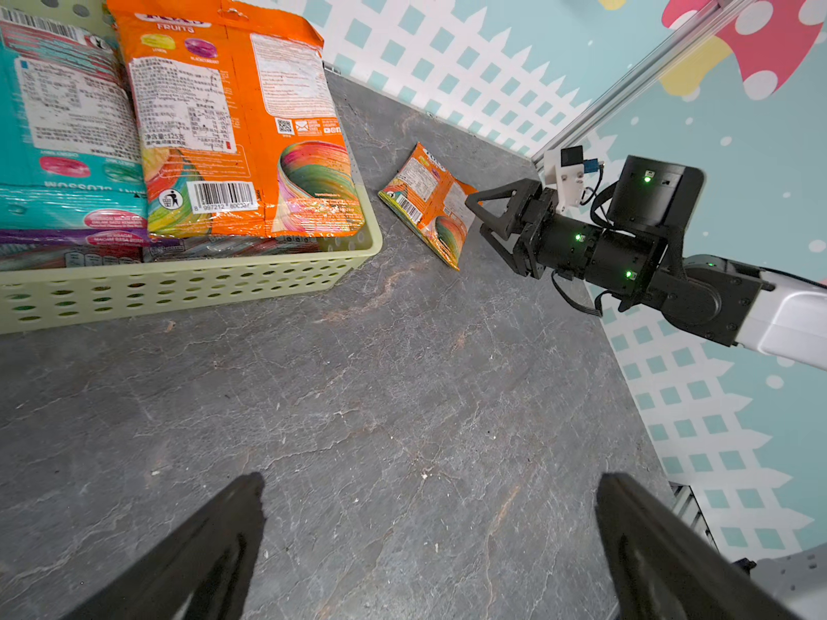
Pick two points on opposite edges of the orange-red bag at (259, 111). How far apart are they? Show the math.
Physical size ~ 12.8 cm
Opposite edges: (140, 133), (331, 98)
Size in pixels = sqrt((331 - 140)**2 + (133 - 98)**2) = 194 px
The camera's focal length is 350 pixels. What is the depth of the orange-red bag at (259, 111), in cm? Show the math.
Distance from the camera = focal length * physical size / size in pixels = 350 * 12.8 / 194 = 23.1 cm
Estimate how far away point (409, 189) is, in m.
0.452
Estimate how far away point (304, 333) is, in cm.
30.7
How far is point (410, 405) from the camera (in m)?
0.347
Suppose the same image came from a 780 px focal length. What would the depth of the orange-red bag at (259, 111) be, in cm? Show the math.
Distance from the camera = focal length * physical size / size in pixels = 780 * 12.8 / 194 = 51.5 cm
